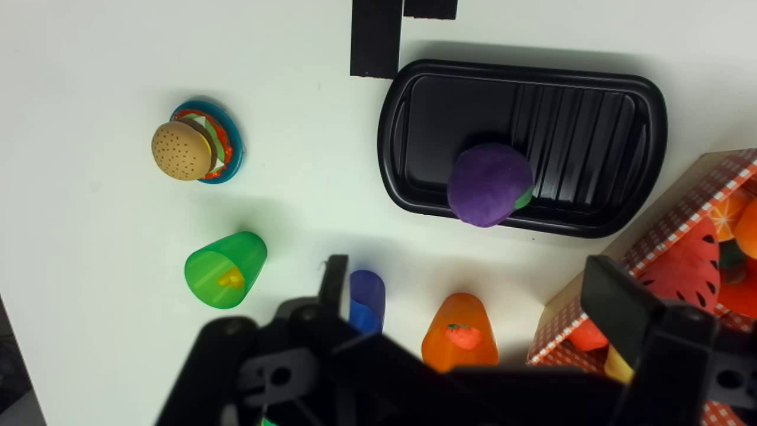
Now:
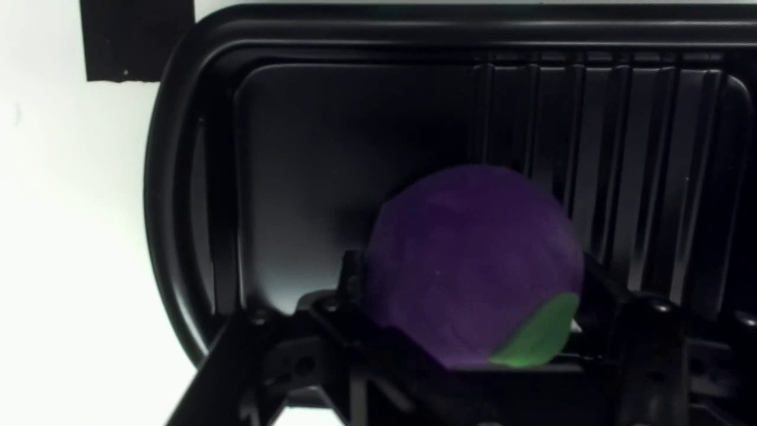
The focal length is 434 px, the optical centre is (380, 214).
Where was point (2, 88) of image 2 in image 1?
[314, 75]
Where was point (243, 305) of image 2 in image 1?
[404, 175]
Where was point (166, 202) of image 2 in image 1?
[387, 131]
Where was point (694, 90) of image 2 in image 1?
[609, 100]
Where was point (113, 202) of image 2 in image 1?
[354, 127]
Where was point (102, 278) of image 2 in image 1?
[345, 158]
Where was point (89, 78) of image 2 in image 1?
[351, 74]
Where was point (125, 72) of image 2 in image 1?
[366, 73]
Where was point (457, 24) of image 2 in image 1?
[508, 73]
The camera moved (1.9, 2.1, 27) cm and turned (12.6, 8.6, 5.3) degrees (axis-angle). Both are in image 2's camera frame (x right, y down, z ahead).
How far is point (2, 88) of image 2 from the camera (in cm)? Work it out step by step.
In image 1: (314, 75)
Lens distortion: small
Corrected for the turn = (314, 75) rotated by (-12.6, -8.6, -5.3) degrees = (241, 181)
Disparity in x = 241 − 2 = 239 px
Pixels from centre = 241 − 380 = -139 px
Depth = (focal length × move right − pixels from centre × move ahead) ÷ disparity = (434 × 1.9 − (-139) × 27) ÷ 239 = (824.6 − (-3753)) ÷ 239 = 4577.6 ÷ 239 = 19.2 cm
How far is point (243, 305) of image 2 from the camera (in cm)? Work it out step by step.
In image 1: (404, 175)
Lens distortion: small
Corrected for the turn = (404, 175) rotated by (-12.6, -8.6, -5.3) degrees = (339, 272)
Disparity in x = 339 − 243 = 96 px
Pixels from centre = 339 − 380 = -41 px
Depth = (focal length × move right − pixels from centre × move ahead) ÷ disparity = (434 × 1.9 − (-41) × 27) ÷ 96 = (824.6 − (-1107)) ÷ 96 = 1931.6 ÷ 96 = 20.1 cm
